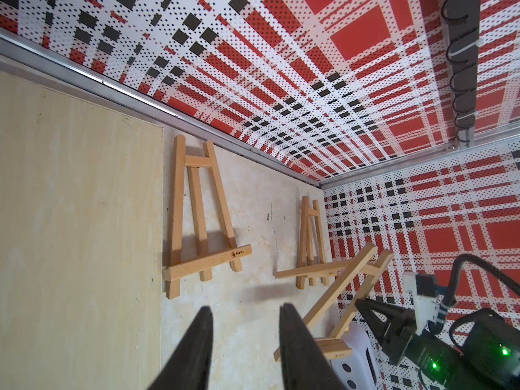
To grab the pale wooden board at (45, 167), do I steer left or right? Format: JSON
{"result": "left"}

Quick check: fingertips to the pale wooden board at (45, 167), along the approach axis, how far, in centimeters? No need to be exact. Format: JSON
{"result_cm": 21}

